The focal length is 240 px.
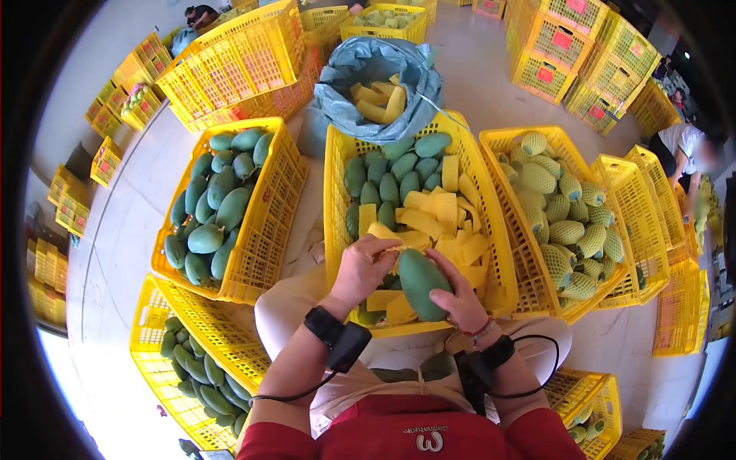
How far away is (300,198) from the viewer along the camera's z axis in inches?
35.00

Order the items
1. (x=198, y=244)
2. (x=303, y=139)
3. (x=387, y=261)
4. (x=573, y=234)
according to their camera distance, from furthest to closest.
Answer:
(x=303, y=139), (x=573, y=234), (x=198, y=244), (x=387, y=261)

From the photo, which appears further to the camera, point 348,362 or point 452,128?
point 452,128

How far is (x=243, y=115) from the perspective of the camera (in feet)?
2.648

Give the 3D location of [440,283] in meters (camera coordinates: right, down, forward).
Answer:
(0.079, 0.074, 0.322)

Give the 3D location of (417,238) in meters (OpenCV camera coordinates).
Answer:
(0.086, 0.019, 0.609)

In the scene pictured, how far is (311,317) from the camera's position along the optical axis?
11.28 inches

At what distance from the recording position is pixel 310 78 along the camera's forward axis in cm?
106.5

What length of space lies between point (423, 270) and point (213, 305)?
0.870 meters

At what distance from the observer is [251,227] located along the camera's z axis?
57.9cm

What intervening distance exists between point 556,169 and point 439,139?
417 millimetres

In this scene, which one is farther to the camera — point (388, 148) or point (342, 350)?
point (388, 148)

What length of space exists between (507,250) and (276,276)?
74.2 cm

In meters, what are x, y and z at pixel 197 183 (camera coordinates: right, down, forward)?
(-0.644, -0.163, 0.607)

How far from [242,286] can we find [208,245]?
0.498ft

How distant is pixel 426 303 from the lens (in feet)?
1.052

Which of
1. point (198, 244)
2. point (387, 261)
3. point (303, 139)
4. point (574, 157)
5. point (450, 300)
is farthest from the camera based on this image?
point (303, 139)

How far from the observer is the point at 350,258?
323 mm

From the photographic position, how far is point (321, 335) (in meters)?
0.277

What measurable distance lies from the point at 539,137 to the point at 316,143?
82.9cm

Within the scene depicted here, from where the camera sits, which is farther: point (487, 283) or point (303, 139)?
point (303, 139)

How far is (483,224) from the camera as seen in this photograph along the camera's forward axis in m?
0.608

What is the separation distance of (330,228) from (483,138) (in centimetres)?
50.4
